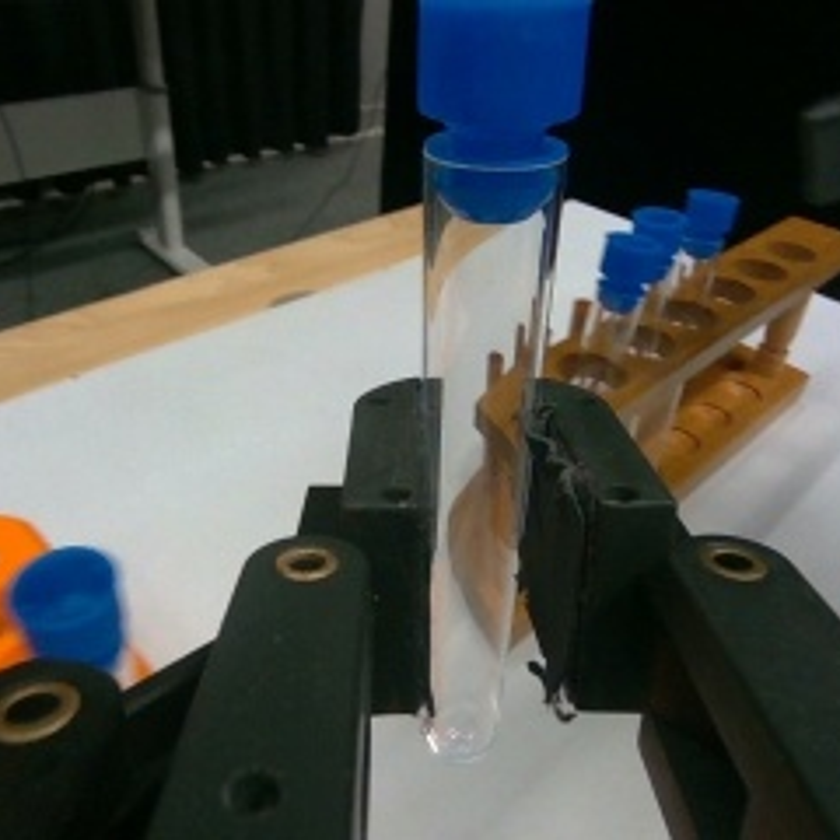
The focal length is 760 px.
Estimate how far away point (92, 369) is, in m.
0.401
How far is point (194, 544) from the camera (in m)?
0.280
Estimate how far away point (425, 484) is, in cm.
8.1
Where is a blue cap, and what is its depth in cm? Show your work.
Pixel: (64, 593)
Endpoints: (12, 607), (117, 607)
Span in the image = 117 - 12 = 105 px
True span: about 1.5 cm
Depth = focal length * true span / span in the image = 760 * 1.5 / 105 = 10.9 cm
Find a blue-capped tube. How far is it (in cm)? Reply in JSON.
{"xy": [502, 47], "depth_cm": 5.5}
